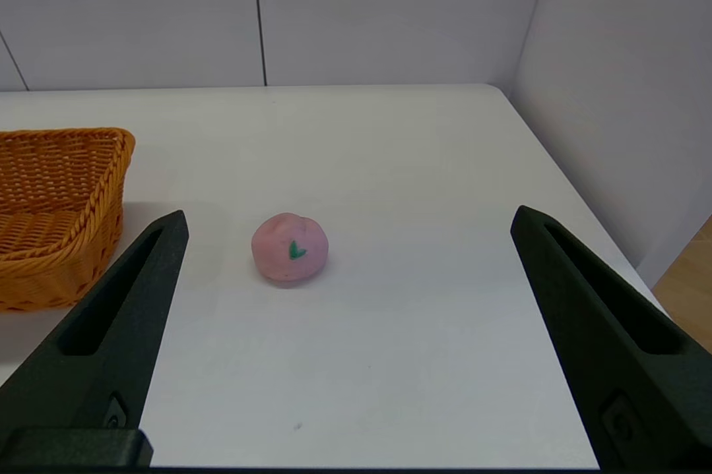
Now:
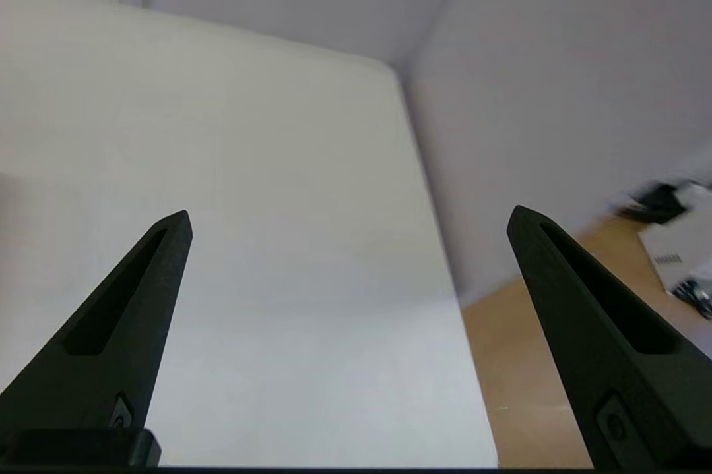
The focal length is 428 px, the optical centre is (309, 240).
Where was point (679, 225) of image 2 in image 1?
out of view
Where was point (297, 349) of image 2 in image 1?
[448, 315]
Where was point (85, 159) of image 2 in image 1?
[223, 186]
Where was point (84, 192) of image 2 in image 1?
[224, 207]
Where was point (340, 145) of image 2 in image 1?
[456, 148]
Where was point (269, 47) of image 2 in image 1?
[372, 94]
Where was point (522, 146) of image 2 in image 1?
[670, 65]
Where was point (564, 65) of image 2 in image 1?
out of view
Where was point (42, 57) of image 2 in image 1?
[189, 130]
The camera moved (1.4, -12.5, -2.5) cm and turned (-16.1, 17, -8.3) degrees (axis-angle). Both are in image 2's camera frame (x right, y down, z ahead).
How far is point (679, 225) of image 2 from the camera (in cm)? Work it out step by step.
In image 1: out of view, so can't triangulate
Depth by eye: about 190.4 cm
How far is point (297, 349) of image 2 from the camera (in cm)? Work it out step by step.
In image 1: (448, 315)
Lens distortion: small
With the camera's turn undone = (448, 315) rotated by (16.1, -17, 8.3) degrees = (312, 202)
Disparity in y = 202 - 349 = -147 px
Pixels from centre = 202 - 240 = -38 px
Depth = (focal length * move down - pixels from centre * move ahead) / disparity = (428 * (-12.5) - (-38) * (-2.5)) / (-147) = (-5350 - 95) / (-147) = -5445 / (-147) = 37.0 cm
